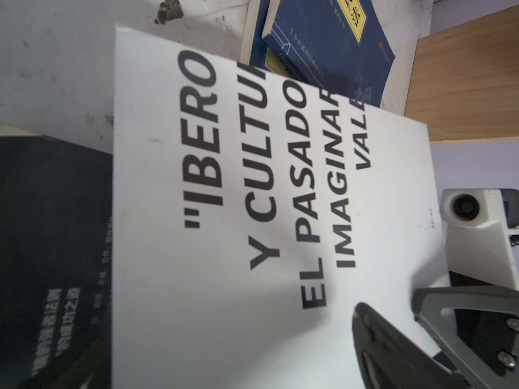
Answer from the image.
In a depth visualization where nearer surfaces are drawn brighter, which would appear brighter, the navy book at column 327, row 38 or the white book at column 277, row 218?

the white book

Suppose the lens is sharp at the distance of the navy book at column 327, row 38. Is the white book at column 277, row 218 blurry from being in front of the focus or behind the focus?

in front of the focus

